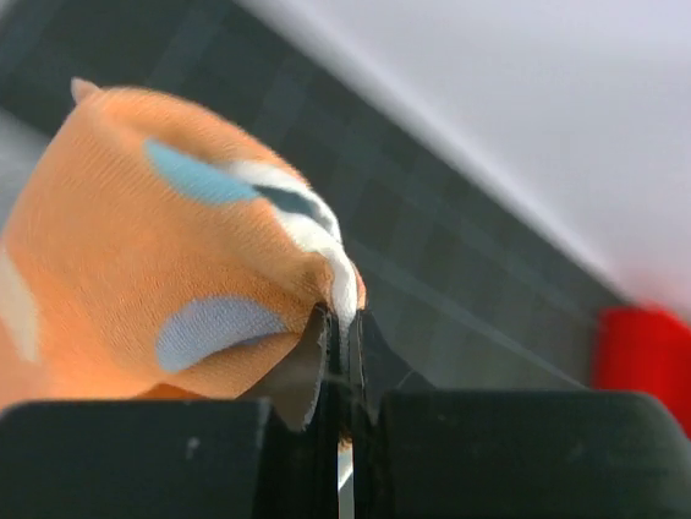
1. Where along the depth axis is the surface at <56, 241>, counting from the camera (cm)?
about 16.6 centimetres
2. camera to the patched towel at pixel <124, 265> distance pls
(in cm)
about 15.9 centimetres
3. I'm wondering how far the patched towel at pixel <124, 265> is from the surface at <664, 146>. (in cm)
about 59.9 centimetres
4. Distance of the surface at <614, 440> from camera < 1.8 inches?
yes
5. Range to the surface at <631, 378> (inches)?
about 28.8 inches
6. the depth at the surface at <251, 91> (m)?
about 0.480 metres
